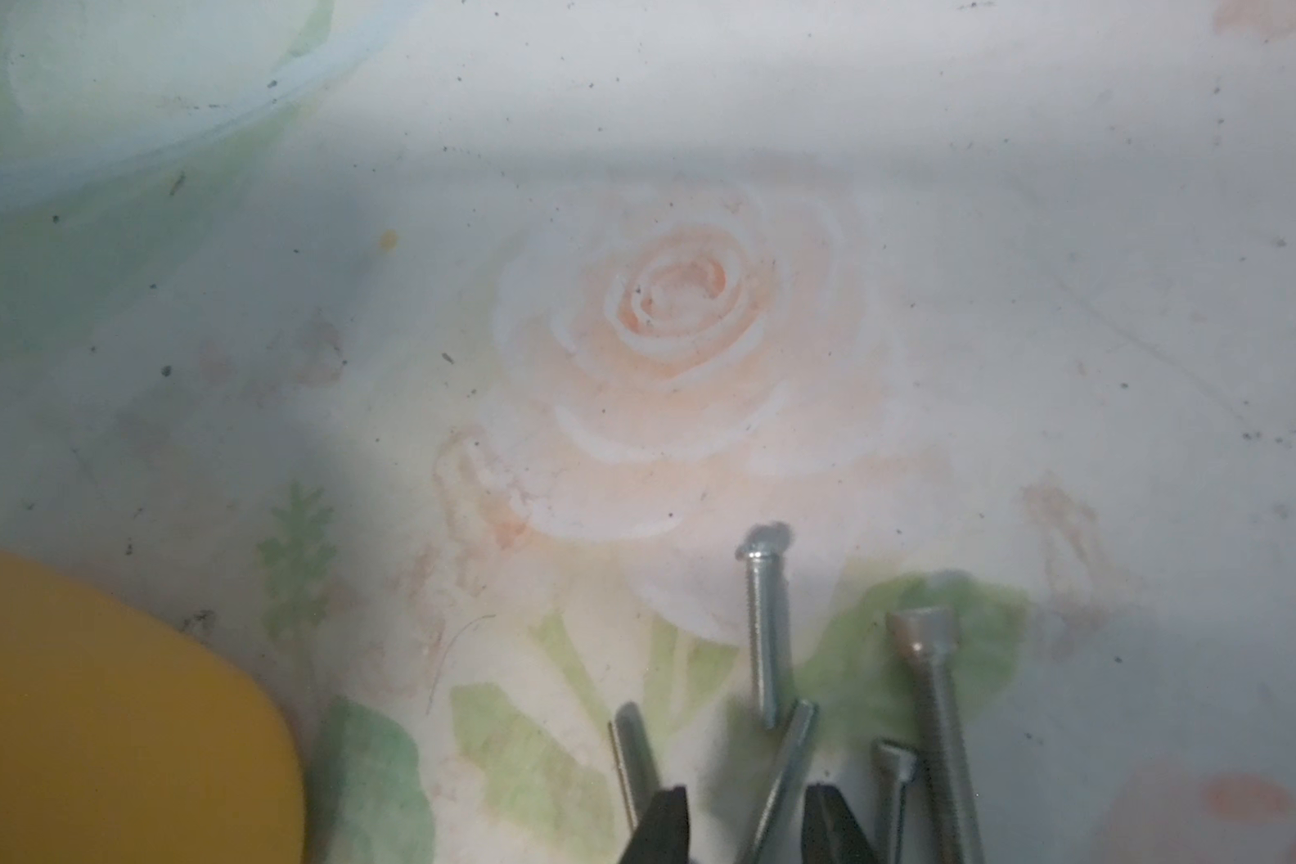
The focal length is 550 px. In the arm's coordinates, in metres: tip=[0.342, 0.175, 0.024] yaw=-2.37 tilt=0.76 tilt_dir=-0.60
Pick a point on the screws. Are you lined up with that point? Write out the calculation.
Screws: at (767, 632)
Spot straight below the gripper: (746, 795)
Offset right in the image ~ 0.005 m
Offset up in the image ~ 0.028 m
Image right, in the arm's axes = (cos(yaw), sin(yaw)) = (cos(-2.37), sin(-2.37)) = (-0.717, -0.697)
Image up, in the arm's axes = (-sin(yaw), cos(yaw)) = (0.697, -0.717)
Move = offset right * image right + offset up * image up = 0.005 * (-0.717, -0.697) + 0.028 * (0.697, -0.717) = (0.016, -0.024) m
New position = tip + move = (0.342, 0.175) + (0.016, -0.024) = (0.358, 0.151) m
Length of the move = sqrt(0.016**2 + (-0.024)**2) = 0.029 m
Lined up (within 0.02 m)? 0.029 >= 0.02, so no
